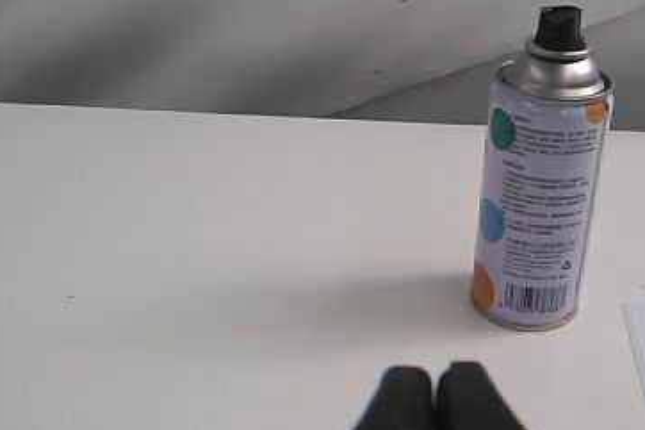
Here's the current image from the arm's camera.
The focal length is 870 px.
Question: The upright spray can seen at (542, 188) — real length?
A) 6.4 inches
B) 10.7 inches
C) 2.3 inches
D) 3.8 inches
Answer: A

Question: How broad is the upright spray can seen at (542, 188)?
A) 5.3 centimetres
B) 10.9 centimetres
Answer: A

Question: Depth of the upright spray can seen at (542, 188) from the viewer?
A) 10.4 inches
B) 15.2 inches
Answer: B

